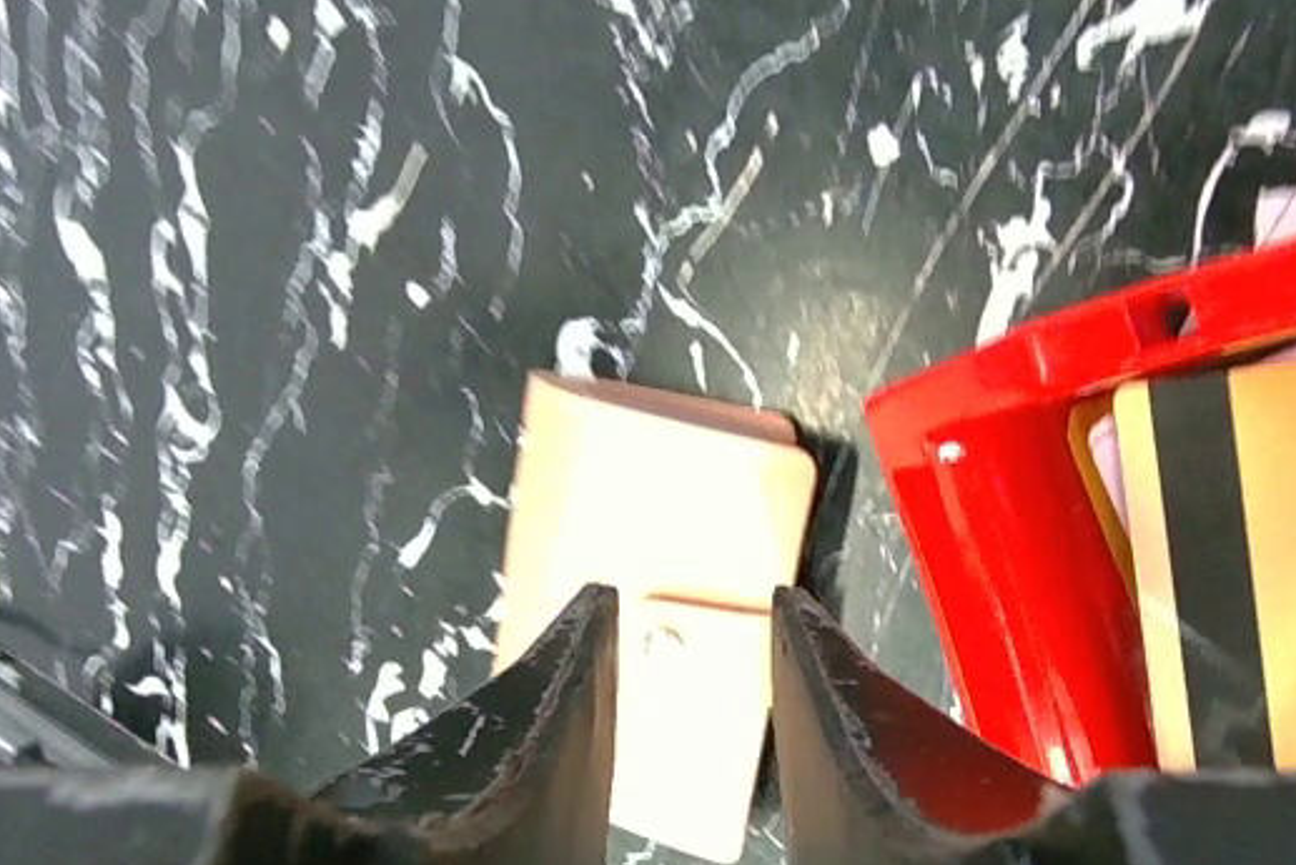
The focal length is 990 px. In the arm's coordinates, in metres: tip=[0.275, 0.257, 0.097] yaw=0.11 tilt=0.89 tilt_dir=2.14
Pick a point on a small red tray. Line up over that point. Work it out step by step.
Small red tray: pixel (1026, 587)
Spot straight below the gripper: (880, 540)
Offset right in the picture ≈ 0.039 m
Offset up in the picture ≈ -0.001 m
Picture right, in the arm's axes = (cos(yaw), sin(yaw)) = (cos(0.11), sin(0.11)) = (0.994, 0.110)
Picture up, in the arm's axes = (-sin(yaw), cos(yaw)) = (-0.110, 0.994)
Move = offset right × picture right + offset up × picture up = 0.039 × (0.994, 0.110) + (-0.001) × (-0.110, 0.994) = (0.039, 0.003) m
New position = tip + move = (0.275, 0.257) + (0.039, 0.003) = (0.314, 0.260) m
Length of the move = √(0.039² + 0.003²) = 0.039 m
Lined up to begin with (within 0.02 m)? 0.039 ≥ 0.02, so no
